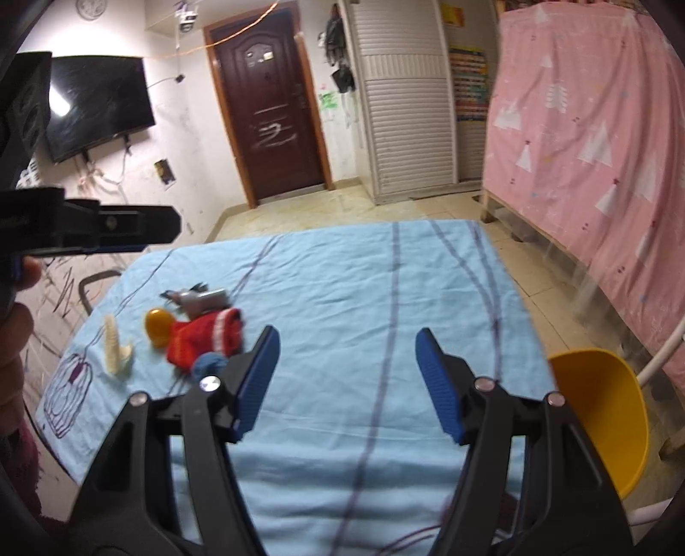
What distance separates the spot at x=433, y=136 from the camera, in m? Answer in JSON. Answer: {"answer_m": 1.81}
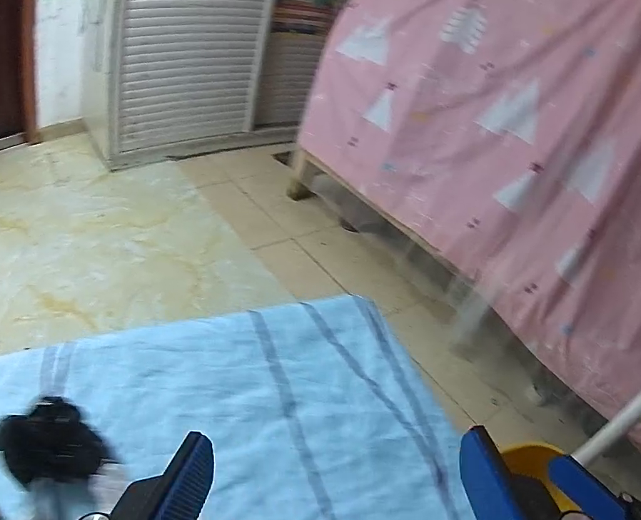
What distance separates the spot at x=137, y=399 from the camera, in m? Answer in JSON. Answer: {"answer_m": 0.26}
